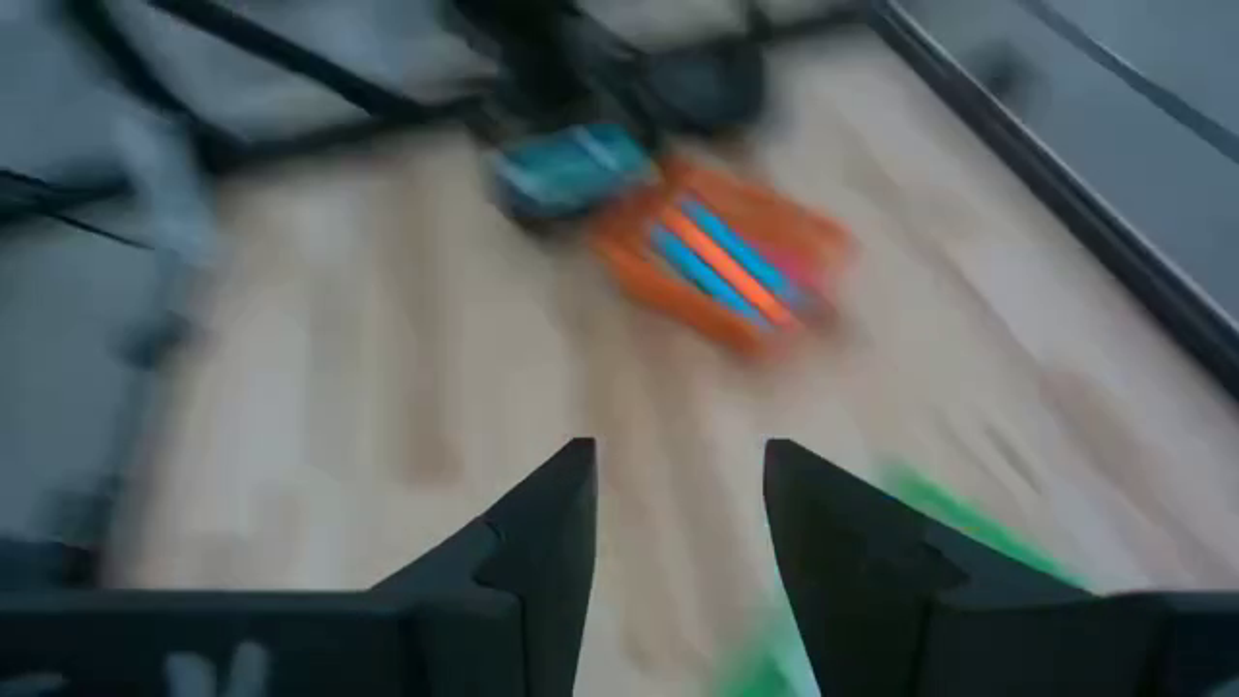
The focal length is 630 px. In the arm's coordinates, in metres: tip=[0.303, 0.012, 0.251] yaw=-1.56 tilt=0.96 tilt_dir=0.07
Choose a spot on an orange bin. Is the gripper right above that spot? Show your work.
Orange bin: pixel (771, 221)
Where the gripper would land: (687, 672)
Offset right in the picture: about 0.079 m
Offset up in the picture: about 0.298 m
Picture right, in the arm's axes = (cos(yaw), sin(yaw)) = (cos(-1.56), sin(-1.56)) = (0.011, -1.000)
Picture up, in the arm's axes = (-sin(yaw), cos(yaw)) = (1.000, 0.011)
Move = offset right * picture right + offset up * picture up = 0.079 * (0.011, -1.000) + 0.298 * (1.000, 0.011) = (0.299, -0.076) m
New position = tip + move = (0.303, 0.012) + (0.299, -0.076) = (0.602, -0.064) m
Distance to move = sqrt(0.299^2 + (-0.076)^2) = 0.309 m
Lined up (within 0.02 m)? 0.309 >= 0.02, so no
